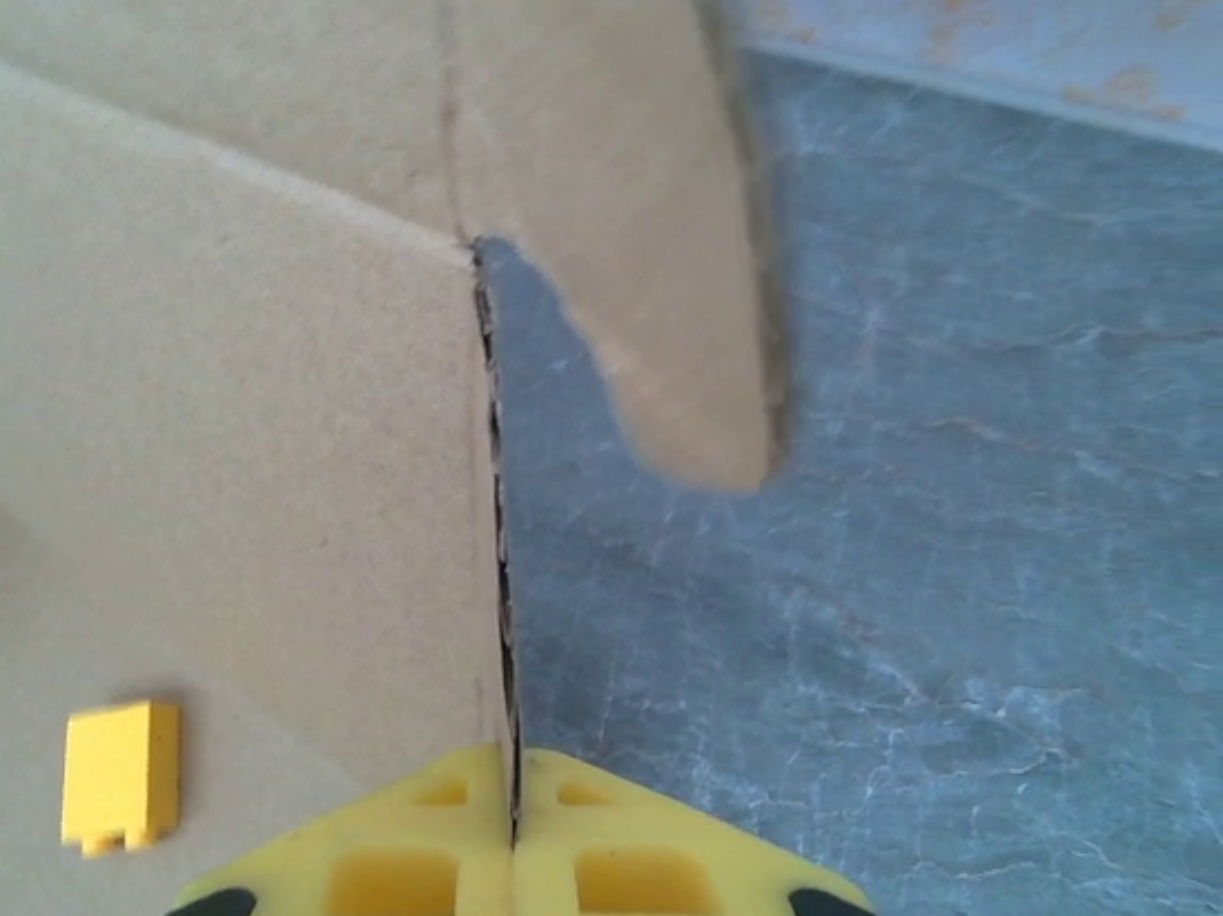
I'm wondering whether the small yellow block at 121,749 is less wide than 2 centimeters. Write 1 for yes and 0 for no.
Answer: 0
